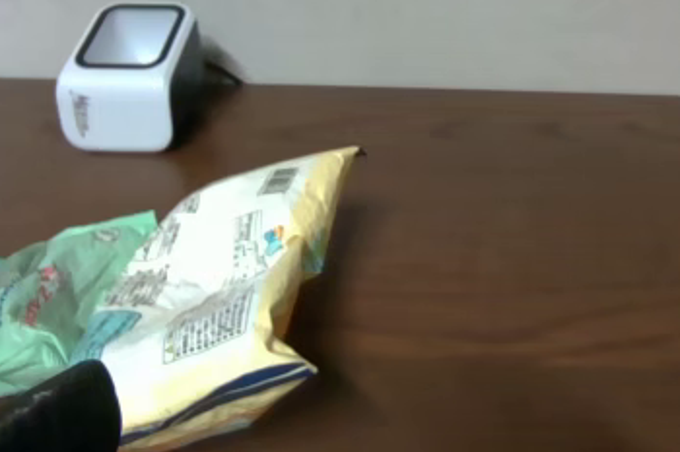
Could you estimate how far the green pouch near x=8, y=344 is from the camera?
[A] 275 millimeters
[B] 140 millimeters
A
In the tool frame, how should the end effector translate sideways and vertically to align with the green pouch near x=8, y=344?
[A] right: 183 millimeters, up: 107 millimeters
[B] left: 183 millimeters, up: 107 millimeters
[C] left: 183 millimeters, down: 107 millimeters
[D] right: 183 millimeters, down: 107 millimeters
C
